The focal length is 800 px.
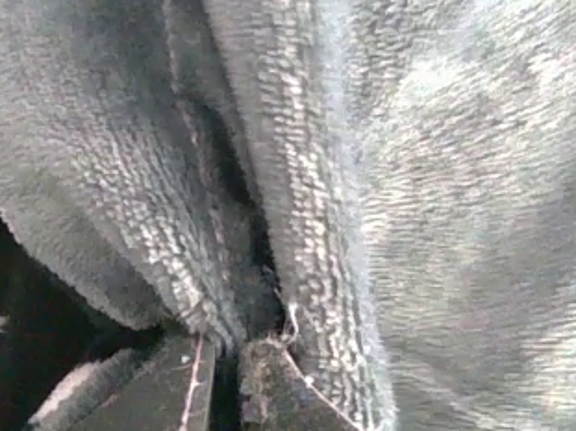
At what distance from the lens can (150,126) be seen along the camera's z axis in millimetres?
130

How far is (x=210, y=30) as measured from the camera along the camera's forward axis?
0.132 m

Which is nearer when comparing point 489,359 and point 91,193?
point 91,193

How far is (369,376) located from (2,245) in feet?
0.439

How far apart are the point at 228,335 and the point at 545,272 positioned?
0.082 meters

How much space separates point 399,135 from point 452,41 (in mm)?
20

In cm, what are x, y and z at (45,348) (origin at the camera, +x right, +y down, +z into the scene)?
(-7.7, 4.2, 24.9)

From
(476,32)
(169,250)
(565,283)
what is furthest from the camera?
(565,283)

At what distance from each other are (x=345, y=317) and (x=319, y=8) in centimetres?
4.9

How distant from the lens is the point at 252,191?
0.130 meters

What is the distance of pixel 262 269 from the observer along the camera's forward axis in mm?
133

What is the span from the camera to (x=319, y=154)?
0.414 feet

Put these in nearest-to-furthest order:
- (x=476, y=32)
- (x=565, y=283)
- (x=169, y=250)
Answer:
1. (x=169, y=250)
2. (x=476, y=32)
3. (x=565, y=283)

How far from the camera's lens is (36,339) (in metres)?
0.244

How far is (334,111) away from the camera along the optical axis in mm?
131

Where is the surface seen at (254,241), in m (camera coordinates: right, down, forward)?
(-0.006, 0.004, 0.134)

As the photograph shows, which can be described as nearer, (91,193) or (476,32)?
(91,193)

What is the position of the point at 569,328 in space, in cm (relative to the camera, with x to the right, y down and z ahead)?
(6.1, 2.5, 17.9)

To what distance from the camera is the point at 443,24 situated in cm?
14.9

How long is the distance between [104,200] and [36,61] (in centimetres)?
2.7

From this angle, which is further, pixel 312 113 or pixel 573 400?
pixel 573 400

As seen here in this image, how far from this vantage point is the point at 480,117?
0.524ft

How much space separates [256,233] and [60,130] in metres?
0.037
